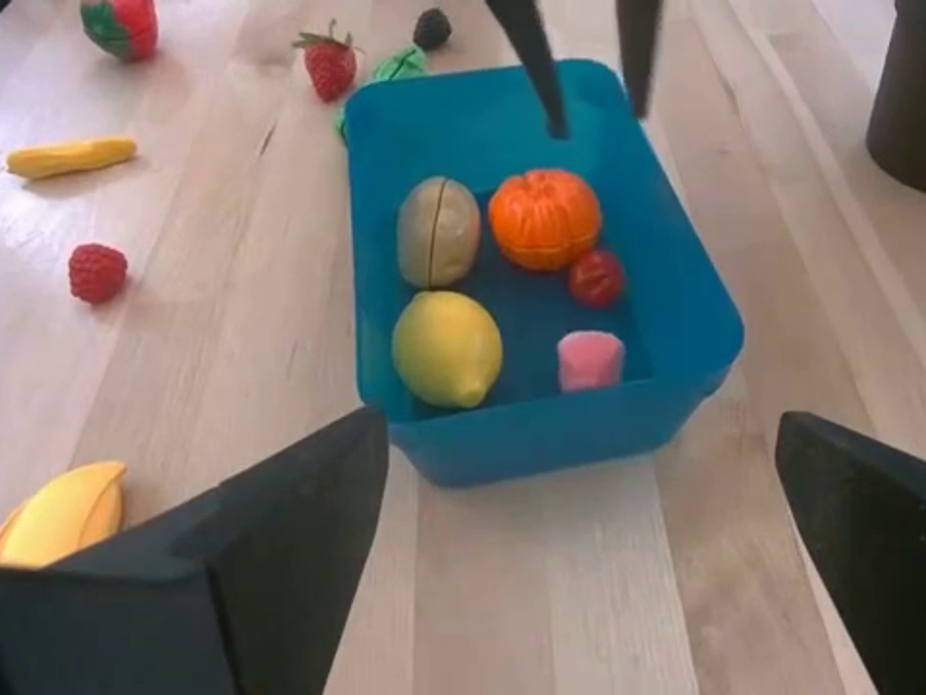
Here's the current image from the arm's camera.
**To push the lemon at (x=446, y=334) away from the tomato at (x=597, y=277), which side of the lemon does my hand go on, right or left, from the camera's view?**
Right

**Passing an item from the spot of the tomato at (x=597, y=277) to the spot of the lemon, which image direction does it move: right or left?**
Left

